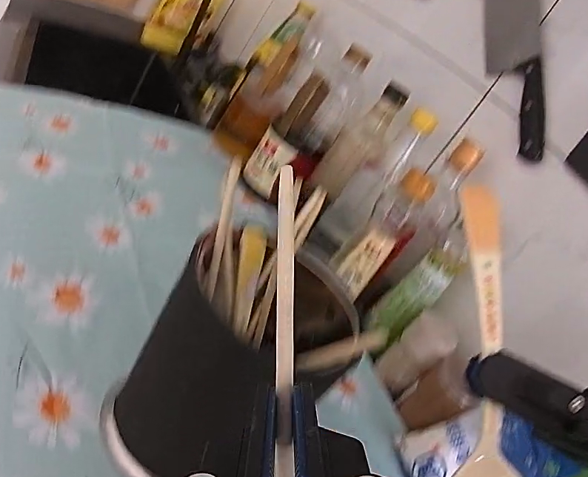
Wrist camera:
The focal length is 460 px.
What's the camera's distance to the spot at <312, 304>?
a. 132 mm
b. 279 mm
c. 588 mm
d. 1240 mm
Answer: b. 279 mm
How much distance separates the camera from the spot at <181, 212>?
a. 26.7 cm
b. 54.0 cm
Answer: b. 54.0 cm
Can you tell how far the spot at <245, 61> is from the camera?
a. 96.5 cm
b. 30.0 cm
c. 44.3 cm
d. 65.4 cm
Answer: a. 96.5 cm
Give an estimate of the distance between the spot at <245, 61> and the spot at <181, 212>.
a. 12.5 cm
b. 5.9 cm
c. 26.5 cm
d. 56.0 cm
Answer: d. 56.0 cm
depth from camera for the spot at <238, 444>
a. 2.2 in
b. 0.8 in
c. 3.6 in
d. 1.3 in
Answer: c. 3.6 in
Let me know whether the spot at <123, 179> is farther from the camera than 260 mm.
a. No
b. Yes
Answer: b. Yes
